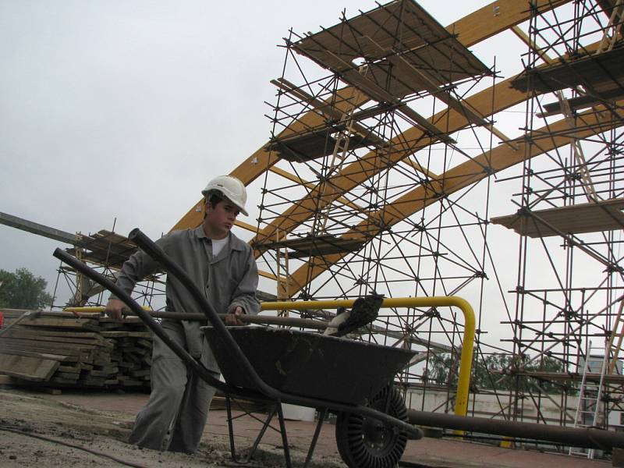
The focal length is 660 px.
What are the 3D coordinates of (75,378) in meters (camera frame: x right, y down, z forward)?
(-2.68, 1.64, 7.53)

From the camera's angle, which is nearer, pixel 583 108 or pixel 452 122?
pixel 583 108

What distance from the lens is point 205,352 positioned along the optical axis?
386 centimetres

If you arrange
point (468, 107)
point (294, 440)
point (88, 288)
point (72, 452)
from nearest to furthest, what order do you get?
point (72, 452) < point (294, 440) < point (468, 107) < point (88, 288)

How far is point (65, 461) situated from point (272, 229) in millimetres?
16315

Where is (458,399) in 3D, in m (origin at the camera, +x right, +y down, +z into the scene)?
(1.12, 1.27, 5.10)

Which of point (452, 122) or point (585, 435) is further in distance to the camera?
point (452, 122)

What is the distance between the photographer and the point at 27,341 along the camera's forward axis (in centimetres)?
852

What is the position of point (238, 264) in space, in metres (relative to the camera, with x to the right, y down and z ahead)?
(-0.45, 0.18, 4.07)

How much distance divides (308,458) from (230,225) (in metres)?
1.53

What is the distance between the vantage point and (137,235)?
2.66m

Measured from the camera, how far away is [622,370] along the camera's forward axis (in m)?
11.6

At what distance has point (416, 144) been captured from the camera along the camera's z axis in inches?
620

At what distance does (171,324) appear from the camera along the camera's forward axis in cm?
386

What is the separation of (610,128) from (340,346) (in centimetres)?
1118

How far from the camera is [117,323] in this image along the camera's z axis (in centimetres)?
811

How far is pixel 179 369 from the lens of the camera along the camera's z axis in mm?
3787

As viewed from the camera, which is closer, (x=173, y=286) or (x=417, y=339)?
(x=173, y=286)

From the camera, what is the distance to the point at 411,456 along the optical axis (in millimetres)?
4754

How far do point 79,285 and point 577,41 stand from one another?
19744mm

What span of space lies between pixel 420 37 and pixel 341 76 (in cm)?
184

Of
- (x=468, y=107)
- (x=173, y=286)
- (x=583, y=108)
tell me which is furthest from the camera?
(x=468, y=107)

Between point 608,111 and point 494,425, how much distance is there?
10570mm
